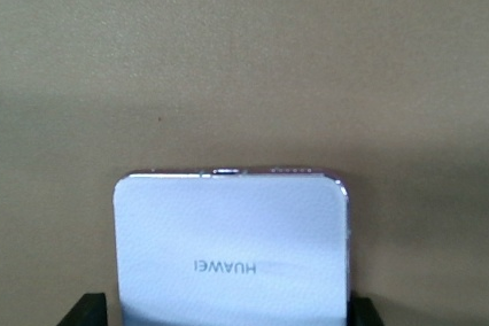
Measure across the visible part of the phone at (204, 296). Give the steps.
Real span ≈ 7.4 cm
Edges: (119, 296), (349, 296)
Span in the image = 349 - 119 = 230 px
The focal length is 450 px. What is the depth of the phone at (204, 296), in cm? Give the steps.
Depth = focal length × real span / span in the image = 450 × 7.4 / 230 = 14.5 cm
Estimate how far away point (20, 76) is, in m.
0.156
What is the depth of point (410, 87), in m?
0.143
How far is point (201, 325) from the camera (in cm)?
14.3
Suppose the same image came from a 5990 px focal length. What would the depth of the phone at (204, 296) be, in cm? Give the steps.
Depth = focal length × real span / span in the image = 5990 × 7.4 / 230 = 192.7 cm
